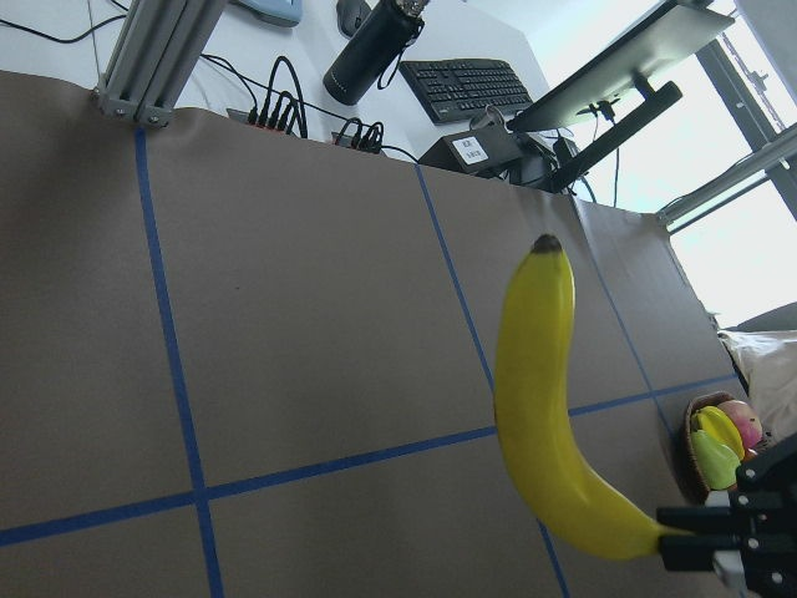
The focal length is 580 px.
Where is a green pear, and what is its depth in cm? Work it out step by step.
Position in the image: (717, 461)
Edge pixels: (699, 465), (730, 448)
Span in the image = sqrt((730 - 699)**2 + (465 - 448)**2) = 35 px
Actual span ~ 5.4 cm
Distance = focal length * actual span / span in the image = 580 * 5.4 / 35 = 89.5 cm
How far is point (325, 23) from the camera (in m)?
1.064
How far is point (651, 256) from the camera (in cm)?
125.9
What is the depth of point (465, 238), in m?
0.852
